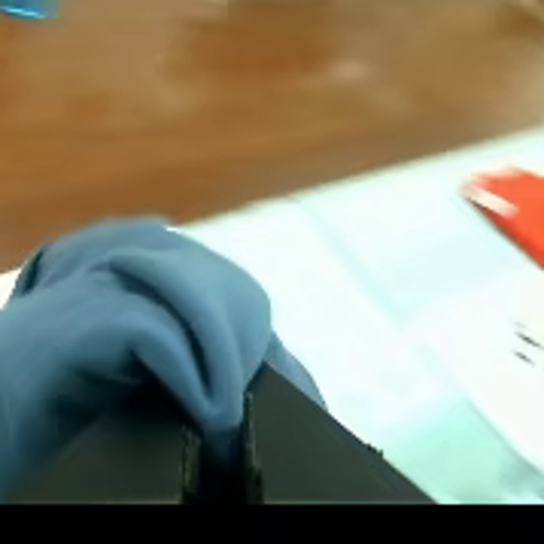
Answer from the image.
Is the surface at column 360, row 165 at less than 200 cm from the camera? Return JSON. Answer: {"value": true}
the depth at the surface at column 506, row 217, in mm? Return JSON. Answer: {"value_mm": 1256}
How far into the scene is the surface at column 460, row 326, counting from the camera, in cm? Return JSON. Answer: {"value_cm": 103.4}
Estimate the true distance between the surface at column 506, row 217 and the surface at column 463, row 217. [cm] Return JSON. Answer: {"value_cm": 8.9}
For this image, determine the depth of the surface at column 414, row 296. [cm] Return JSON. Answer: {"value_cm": 103.5}
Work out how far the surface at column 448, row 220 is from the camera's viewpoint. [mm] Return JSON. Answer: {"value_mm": 1194}
